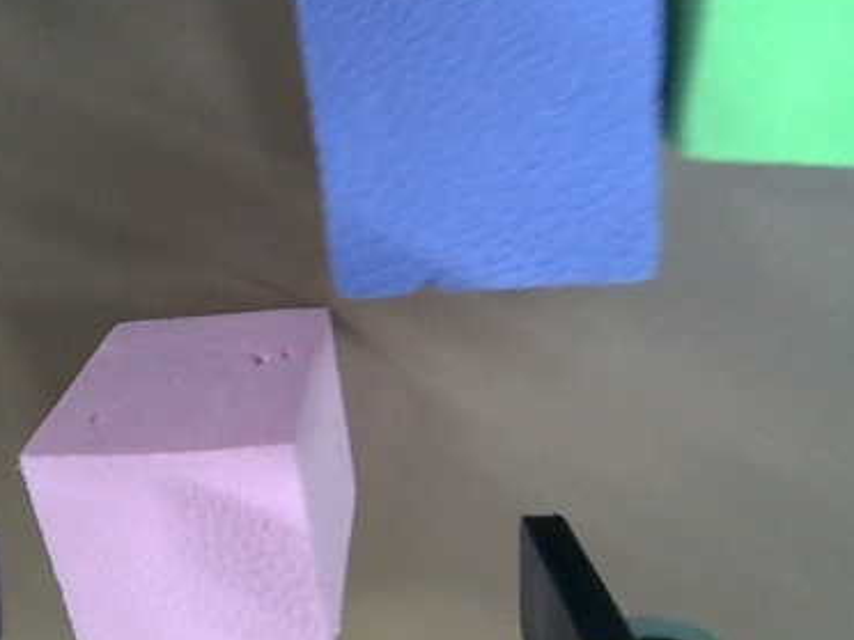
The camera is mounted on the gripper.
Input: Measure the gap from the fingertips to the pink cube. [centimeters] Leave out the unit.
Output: 2.3
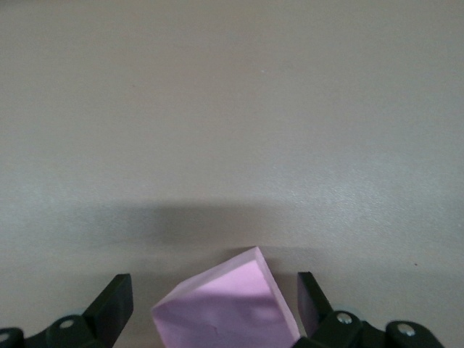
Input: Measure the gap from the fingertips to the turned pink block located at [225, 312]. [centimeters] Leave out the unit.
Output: 2.3
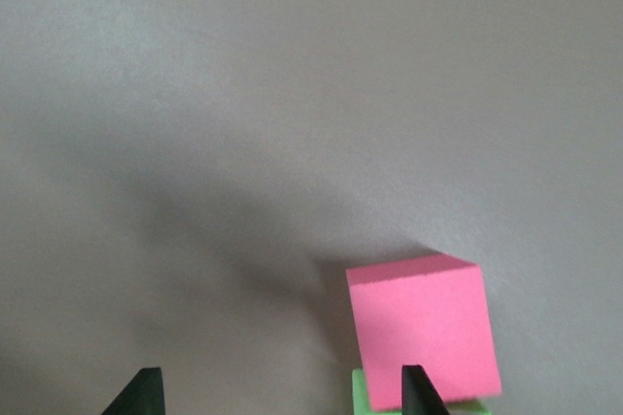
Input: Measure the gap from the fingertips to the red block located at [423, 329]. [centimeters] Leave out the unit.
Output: 6.9
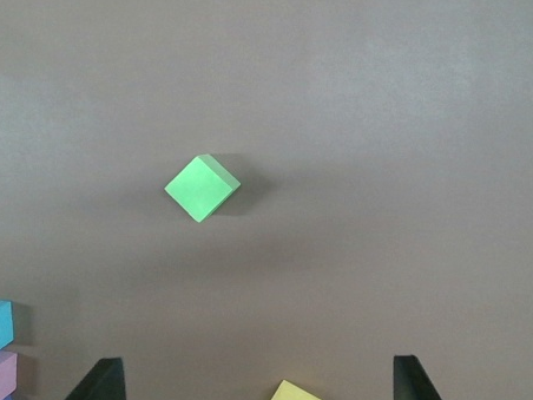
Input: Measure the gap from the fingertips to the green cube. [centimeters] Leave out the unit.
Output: 39.6
